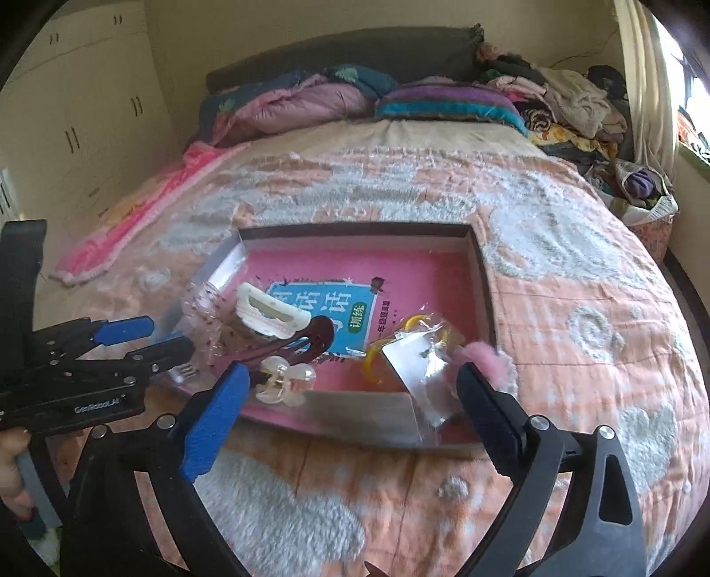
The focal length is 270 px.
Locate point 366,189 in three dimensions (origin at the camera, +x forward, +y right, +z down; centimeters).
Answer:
(43.9, 2.3, -17.3)

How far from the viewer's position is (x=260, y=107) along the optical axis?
0.987 m

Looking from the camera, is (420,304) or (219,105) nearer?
(420,304)

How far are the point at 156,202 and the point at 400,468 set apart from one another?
910 millimetres

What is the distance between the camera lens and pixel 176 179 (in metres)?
0.769

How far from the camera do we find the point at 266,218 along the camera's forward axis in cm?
42.5

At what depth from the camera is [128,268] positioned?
1.356ft

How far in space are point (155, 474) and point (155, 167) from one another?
2918mm

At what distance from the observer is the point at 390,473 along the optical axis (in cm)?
15.0

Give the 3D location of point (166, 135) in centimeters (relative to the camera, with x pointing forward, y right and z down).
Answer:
(193.2, -189.0, -158.1)

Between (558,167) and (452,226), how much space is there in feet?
1.469

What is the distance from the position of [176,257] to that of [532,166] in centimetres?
73.6

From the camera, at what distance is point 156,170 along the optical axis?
1942 mm

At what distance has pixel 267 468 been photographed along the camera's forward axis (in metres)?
0.162

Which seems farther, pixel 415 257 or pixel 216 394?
pixel 415 257

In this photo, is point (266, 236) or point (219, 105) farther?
point (219, 105)

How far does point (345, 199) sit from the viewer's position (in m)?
0.430
